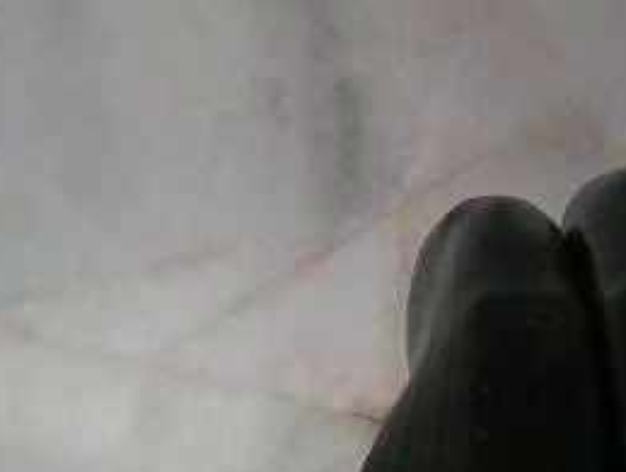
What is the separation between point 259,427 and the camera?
681mm

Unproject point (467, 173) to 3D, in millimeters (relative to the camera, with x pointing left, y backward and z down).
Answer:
(-102, -632, -41)

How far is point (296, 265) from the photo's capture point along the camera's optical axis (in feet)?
2.184

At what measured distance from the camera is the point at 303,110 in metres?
0.657

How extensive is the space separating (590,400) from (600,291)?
11 millimetres

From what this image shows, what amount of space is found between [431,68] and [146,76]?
0.634ft

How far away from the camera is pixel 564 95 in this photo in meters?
0.613

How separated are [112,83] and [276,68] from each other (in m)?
0.114

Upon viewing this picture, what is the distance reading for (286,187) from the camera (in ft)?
2.177

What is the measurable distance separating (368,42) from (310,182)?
0.329ft

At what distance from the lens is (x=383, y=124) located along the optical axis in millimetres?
644

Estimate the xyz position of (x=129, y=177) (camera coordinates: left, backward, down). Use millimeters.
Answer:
(120, -691, -40)

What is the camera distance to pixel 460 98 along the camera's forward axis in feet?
2.067

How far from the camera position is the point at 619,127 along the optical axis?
1.987 feet

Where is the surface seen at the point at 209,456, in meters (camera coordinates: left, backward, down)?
(0.067, -0.691, 0.148)

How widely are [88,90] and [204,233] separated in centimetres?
12.5

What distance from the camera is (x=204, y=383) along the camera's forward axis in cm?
68.8

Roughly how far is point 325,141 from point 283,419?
189 millimetres
